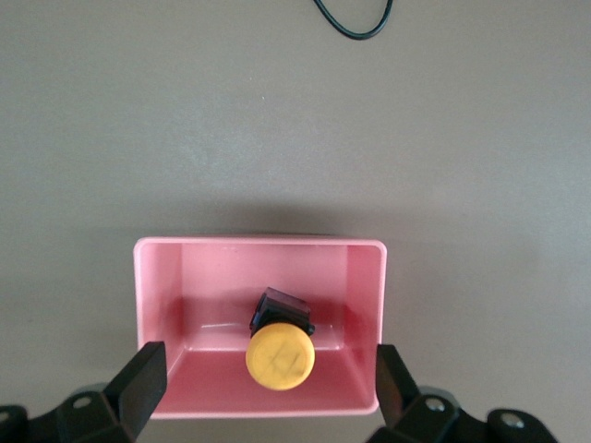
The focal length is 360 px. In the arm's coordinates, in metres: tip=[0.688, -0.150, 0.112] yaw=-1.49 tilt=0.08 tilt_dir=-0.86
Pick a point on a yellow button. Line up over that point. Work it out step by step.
Yellow button: at (280, 353)
Where the gripper would land: (273, 305)
Error right in the image ≈ 0.004 m
Error up in the image ≈ -0.016 m
Image right, in the arm's axes = (cos(yaw), sin(yaw)) = (cos(-1.49), sin(-1.49)) = (0.081, -0.997)
Image up, in the arm's axes = (-sin(yaw), cos(yaw)) = (0.997, 0.081)
Move = error right × image right + error up × image up = 0.004 × (0.081, -0.997) + (-0.016) × (0.997, 0.081) = (-0.016, -0.005) m
Goal = tip + move = (0.688, -0.150) + (-0.016, -0.005) = (0.672, -0.155) m
Distance to move = √((-0.016)² + (-0.005)²) = 0.017 m
Lined up before moving (within 0.02 m)? 0.017 < 0.02, so yes
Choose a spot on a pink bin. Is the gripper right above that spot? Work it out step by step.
Pink bin: at (199, 285)
Where the gripper would land: (273, 305)
Error right in the image ≈ -0.057 m
Error up in the image ≈ 0.004 m
Image right, in the arm's axes = (cos(yaw), sin(yaw)) = (cos(-1.49), sin(-1.49)) = (0.081, -0.997)
Image up, in the arm's axes = (-sin(yaw), cos(yaw)) = (0.997, 0.081)
Move = error right × image right + error up × image up = -0.057 × (0.081, -0.997) + 0.004 × (0.997, 0.081) = (-0.001, 0.057) m
Goal = tip + move = (0.688, -0.150) + (-0.001, 0.057) = (0.687, -0.093) m
Distance to move = √((-0.001)² + 0.057²) = 0.057 m
Lined up (within 0.02 m)? 0.057 ≥ 0.02, so no
